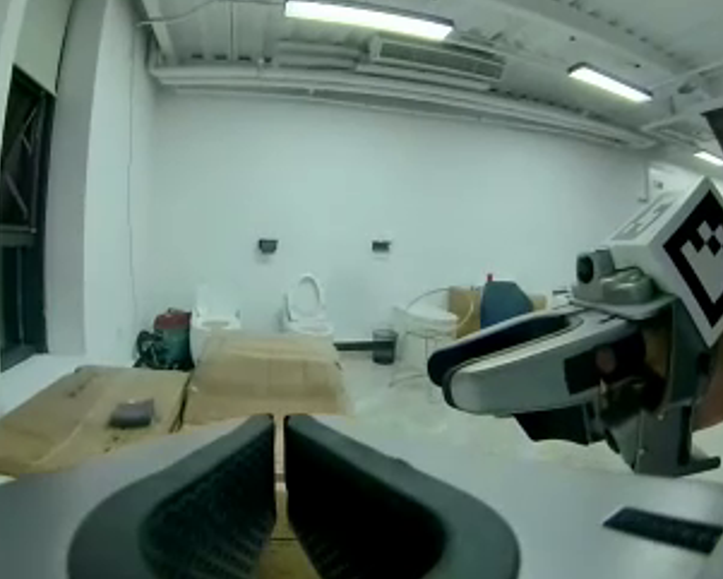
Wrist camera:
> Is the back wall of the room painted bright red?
No, it's white
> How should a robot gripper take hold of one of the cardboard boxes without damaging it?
Grip gently, without crushing the cardboard
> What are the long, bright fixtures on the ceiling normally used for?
Lighting the room
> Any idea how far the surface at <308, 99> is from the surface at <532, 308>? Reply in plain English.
The surface at <308, 99> and the surface at <532, 308> are 2.61 m apart.
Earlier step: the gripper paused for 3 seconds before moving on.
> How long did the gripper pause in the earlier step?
The gripper paused for 3 seconds.
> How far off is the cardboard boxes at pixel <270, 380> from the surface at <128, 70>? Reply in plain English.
Straight-line distance, the surface at <128, 70> to the cardboard boxes at pixel <270, 380>: 2.20 m.
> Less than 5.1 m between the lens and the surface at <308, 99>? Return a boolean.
true
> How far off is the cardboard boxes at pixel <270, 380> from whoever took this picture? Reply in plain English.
Measured from the camera, the cardboard boxes at pixel <270, 380> is 1.25 m away.
